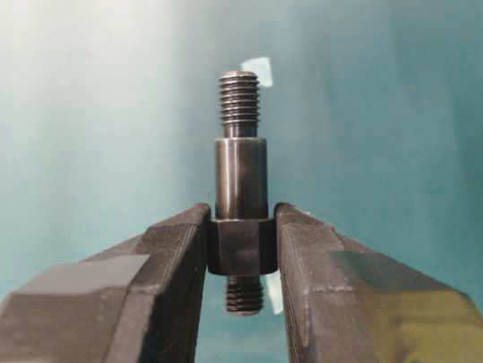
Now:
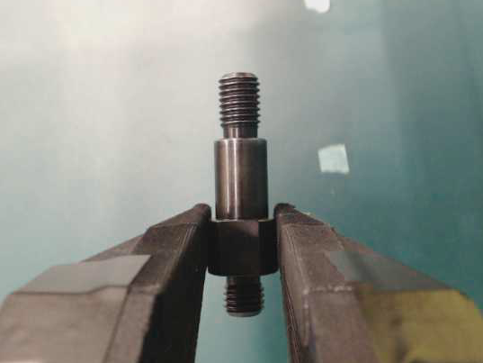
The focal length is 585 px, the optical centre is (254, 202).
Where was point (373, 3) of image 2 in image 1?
out of view
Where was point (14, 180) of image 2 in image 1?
out of view
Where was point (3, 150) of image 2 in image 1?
out of view
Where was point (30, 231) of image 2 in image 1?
out of view
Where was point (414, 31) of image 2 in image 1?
out of view
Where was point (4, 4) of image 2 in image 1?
out of view
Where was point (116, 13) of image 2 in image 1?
out of view
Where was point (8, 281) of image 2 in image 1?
out of view
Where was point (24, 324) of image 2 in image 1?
on the gripper
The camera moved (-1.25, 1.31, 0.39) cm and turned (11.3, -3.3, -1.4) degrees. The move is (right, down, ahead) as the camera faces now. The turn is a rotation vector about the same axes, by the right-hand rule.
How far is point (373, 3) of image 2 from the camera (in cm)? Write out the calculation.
In image 1: out of view, so can't triangulate
Estimated depth ≈ 24.4 cm
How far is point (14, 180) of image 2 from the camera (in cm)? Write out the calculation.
In image 1: out of view, so can't triangulate
Estimated depth ≈ 24.5 cm
